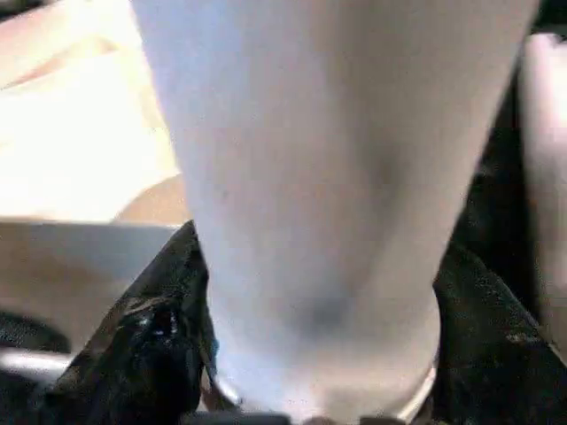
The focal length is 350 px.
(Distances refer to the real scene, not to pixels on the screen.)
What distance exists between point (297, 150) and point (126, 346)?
48 millimetres

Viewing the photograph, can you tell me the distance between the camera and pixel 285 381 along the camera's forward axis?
2.95 inches

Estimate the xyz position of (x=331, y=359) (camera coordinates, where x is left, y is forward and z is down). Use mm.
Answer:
(-10, 72, 30)

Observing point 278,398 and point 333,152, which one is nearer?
point 333,152

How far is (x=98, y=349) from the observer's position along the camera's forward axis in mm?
63

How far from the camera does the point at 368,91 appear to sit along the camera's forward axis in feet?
0.134

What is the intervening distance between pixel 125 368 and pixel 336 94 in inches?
2.27

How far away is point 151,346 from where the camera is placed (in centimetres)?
6.7

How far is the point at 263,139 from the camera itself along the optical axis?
0.151ft

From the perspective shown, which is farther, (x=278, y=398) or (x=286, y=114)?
(x=278, y=398)

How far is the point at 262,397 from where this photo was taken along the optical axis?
0.077 meters

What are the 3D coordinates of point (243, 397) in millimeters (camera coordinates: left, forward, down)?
(9, 79, 41)

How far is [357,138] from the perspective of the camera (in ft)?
0.145

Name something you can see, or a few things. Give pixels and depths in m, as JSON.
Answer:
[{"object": "leg", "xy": [328, 177], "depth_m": 0.048}]

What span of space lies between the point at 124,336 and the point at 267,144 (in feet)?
0.152

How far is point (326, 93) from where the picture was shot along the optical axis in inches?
1.62
